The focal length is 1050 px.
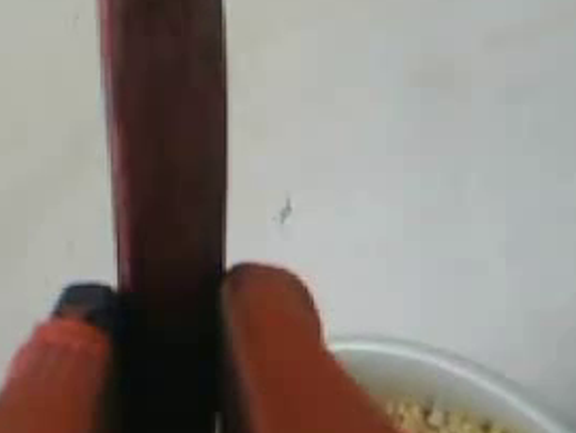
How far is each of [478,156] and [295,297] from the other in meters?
0.13

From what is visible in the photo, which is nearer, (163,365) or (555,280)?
(163,365)

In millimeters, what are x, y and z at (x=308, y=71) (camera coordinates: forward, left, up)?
(272, -5, 37)

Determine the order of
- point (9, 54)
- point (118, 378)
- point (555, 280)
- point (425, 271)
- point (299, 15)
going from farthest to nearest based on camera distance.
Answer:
point (9, 54) → point (299, 15) → point (425, 271) → point (555, 280) → point (118, 378)

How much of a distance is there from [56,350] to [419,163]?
15.4 centimetres

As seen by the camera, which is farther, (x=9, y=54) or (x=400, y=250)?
(x=9, y=54)

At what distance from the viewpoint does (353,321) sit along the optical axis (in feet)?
0.82

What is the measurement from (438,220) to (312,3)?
0.07 m

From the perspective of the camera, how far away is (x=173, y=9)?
9.7 cm

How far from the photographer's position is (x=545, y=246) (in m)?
0.22

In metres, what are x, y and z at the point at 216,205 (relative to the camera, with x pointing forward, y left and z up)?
(0.109, 0.007, 0.001)

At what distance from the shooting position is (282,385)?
0.310 feet

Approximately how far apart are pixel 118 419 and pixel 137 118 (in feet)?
0.10

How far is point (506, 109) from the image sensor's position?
229mm

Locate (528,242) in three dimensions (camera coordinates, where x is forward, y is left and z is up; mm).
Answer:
(221, -48, -5)

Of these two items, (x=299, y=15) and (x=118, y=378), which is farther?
(x=299, y=15)

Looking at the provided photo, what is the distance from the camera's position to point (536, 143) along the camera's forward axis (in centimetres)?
22.3

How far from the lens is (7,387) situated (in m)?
0.09

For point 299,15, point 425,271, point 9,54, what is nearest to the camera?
point 425,271

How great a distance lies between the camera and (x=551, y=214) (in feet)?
0.72

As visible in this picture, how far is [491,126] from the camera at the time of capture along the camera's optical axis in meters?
0.23

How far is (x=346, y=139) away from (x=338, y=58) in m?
0.02

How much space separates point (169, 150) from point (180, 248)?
0.01 meters
